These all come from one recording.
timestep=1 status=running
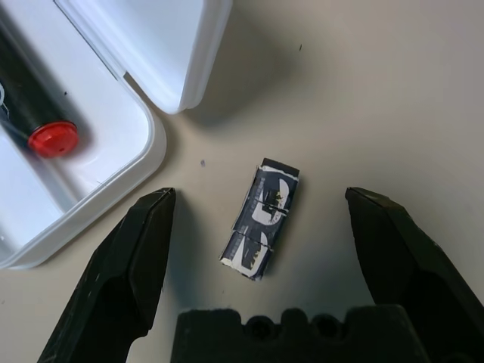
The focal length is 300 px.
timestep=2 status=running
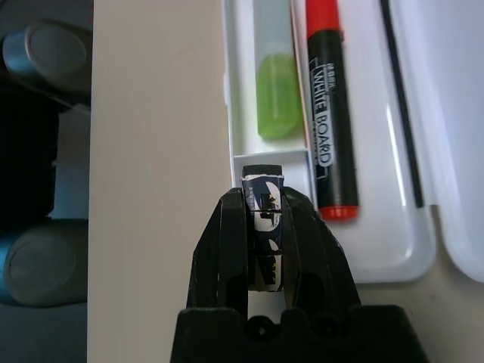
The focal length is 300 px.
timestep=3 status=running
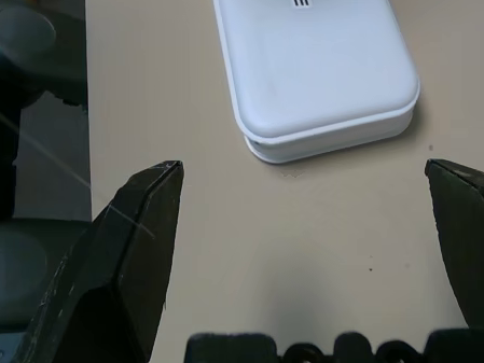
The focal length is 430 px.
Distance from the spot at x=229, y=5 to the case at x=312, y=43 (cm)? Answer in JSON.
{"value_cm": 4.8}
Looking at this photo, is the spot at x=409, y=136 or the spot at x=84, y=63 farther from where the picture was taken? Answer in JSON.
{"value": "spot at x=84, y=63"}
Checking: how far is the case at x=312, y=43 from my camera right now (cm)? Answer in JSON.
{"value_cm": 19.5}
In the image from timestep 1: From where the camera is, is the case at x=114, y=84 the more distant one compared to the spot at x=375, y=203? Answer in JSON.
{"value": true}
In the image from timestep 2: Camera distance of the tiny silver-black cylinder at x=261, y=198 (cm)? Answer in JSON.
{"value_cm": 11.2}
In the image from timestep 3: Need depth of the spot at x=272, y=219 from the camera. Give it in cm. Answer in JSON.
{"value_cm": 19.7}
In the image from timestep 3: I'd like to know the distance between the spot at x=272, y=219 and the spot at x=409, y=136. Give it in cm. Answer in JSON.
{"value_cm": 7.8}
